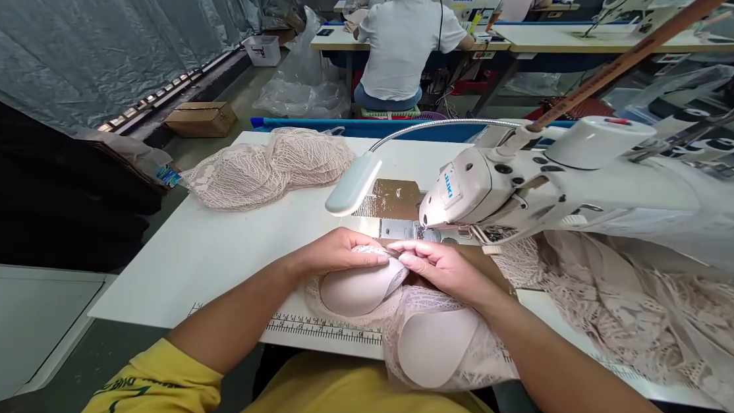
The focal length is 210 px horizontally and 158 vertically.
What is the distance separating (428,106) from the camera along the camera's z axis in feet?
6.098

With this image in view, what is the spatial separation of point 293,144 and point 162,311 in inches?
14.76

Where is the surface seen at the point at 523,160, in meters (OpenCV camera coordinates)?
(0.129, -0.051, 0.186)

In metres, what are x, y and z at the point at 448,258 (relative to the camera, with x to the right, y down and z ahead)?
(0.094, 0.080, 0.262)

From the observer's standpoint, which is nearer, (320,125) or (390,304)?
(390,304)

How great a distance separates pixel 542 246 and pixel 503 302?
0.634ft

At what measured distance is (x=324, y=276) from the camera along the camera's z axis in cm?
29.0

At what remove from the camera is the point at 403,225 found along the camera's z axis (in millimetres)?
378

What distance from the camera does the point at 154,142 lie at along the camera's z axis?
4.655ft

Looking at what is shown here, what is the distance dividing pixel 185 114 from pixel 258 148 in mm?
1900

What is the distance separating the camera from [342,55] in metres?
1.225

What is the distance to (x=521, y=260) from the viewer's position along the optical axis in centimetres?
36.0

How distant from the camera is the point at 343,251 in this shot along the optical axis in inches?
9.89

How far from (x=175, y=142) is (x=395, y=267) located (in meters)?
2.181

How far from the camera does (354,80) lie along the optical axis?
1322mm

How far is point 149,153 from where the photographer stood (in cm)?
101.9

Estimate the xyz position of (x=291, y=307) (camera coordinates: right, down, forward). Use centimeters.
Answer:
(-10.3, 18.0, 28.0)

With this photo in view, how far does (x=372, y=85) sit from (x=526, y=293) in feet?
3.629

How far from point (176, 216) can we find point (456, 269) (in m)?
0.461
